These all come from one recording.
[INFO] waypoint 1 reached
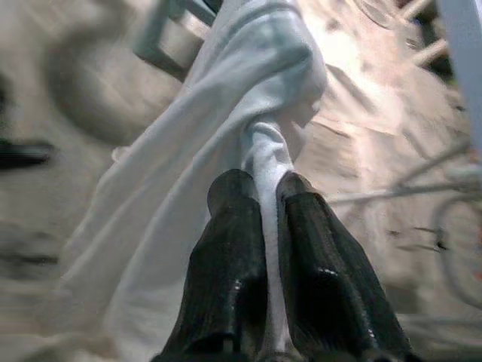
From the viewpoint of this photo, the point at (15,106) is 82.6 cm away.
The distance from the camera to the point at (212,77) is 11.9 cm.
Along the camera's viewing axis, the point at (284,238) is 6.8 cm out.
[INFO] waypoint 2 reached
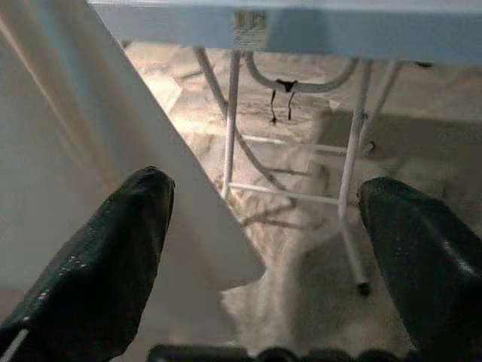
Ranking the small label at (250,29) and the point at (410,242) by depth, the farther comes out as the small label at (250,29).
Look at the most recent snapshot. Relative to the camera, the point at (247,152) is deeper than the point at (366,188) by 105.3 cm.
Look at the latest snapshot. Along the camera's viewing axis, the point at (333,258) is 91.4 cm out.
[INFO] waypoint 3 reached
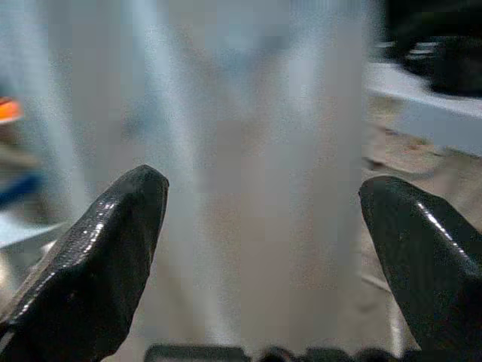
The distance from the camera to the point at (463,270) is 5.9 cm.
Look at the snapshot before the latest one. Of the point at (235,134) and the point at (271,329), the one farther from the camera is the point at (235,134).
